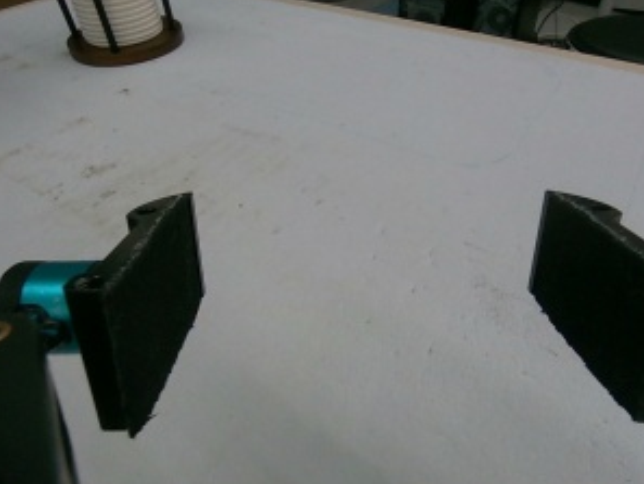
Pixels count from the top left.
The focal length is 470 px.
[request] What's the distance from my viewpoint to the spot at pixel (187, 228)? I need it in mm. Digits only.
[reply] 108
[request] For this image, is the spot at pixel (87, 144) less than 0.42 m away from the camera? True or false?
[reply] true
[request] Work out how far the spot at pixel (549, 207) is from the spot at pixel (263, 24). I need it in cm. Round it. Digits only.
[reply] 45
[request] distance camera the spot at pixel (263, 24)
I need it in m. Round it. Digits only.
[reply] 0.49
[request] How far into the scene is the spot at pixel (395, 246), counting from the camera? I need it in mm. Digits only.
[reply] 240
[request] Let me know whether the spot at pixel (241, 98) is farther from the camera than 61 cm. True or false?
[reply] false
